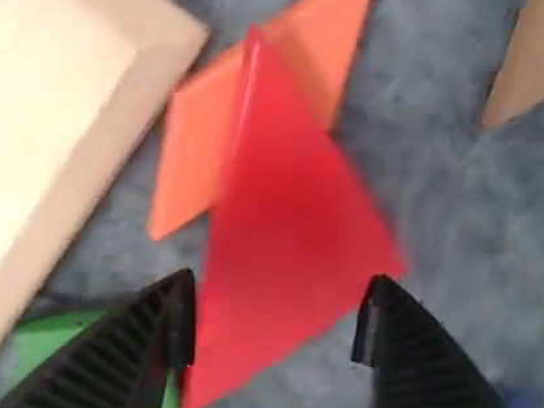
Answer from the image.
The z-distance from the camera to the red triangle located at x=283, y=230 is 13.0 centimetres.
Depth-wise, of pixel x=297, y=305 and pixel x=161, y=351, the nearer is pixel x=161, y=351.
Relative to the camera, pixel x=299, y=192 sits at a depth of 12.8 centimetres.
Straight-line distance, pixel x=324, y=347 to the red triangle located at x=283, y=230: 4.2 centimetres.
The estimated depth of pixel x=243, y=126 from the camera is 11.8 centimetres.
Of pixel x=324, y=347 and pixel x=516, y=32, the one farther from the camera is pixel x=324, y=347.
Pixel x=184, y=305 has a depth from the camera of 11.5 centimetres.
